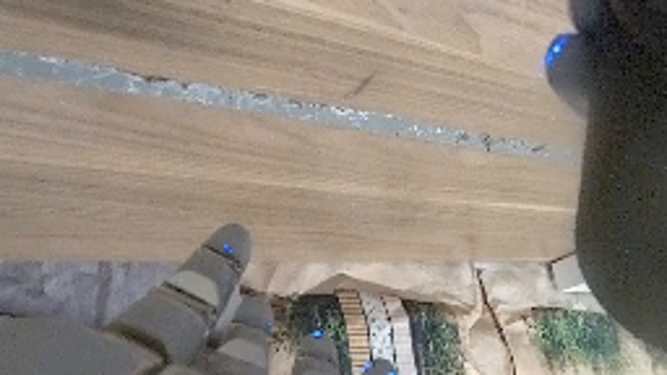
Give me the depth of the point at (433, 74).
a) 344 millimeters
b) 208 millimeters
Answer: a) 344 millimeters
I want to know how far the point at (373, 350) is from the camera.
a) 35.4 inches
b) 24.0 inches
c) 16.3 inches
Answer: b) 24.0 inches
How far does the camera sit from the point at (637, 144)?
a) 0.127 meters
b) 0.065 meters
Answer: a) 0.127 meters
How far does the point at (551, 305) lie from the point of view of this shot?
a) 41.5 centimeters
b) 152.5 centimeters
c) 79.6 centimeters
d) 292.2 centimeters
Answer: c) 79.6 centimeters
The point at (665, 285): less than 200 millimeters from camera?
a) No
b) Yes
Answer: b) Yes
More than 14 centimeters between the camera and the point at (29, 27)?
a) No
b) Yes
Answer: b) Yes
